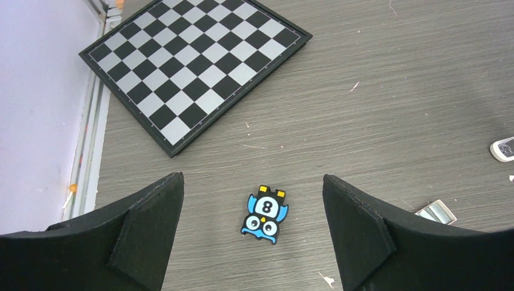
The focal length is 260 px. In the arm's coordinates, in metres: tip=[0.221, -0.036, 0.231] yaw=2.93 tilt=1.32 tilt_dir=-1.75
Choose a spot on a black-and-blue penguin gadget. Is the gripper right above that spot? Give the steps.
Black-and-blue penguin gadget: at (267, 208)
Going straight down, the gripper lands at: (270, 230)
Gap right in the image ≈ -0.004 m
Gap up in the image ≈ 0.028 m
Image right, in the arm's axes = (cos(yaw), sin(yaw)) = (cos(2.93), sin(2.93)) = (-0.978, 0.210)
Image up, in the arm's axes = (-sin(yaw), cos(yaw)) = (-0.210, -0.978)
Move = gap right · image right + gap up · image up = -0.004 · (-0.978, 0.210) + 0.028 · (-0.210, -0.978) = (-0.002, -0.028) m
New position = tip + move = (0.221, -0.036) + (-0.002, -0.028) = (0.219, -0.064) m
Length of the move = √((-0.002)² + (-0.028)²) = 0.028 m
Lined up (within 0.02 m)? 0.028 ≥ 0.02, so no
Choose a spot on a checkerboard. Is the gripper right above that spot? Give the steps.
Checkerboard: at (190, 54)
Going straight down, the gripper lands at: (270, 230)
Gap right in the image ≈ -0.137 m
Gap up in the image ≈ 0.300 m
Image right, in the arm's axes = (cos(yaw), sin(yaw)) = (cos(2.93), sin(2.93)) = (-0.978, 0.210)
Image up, in the arm's axes = (-sin(yaw), cos(yaw)) = (-0.210, -0.978)
Move = gap right · image right + gap up · image up = -0.137 · (-0.978, 0.210) + 0.300 · (-0.210, -0.978) = (0.071, -0.322) m
New position = tip + move = (0.221, -0.036) + (0.071, -0.322) = (0.292, -0.358) m
Length of the move = √(0.071² + (-0.322)²) = 0.330 m
Lined up (within 0.02 m)? 0.330 ≥ 0.02, so no
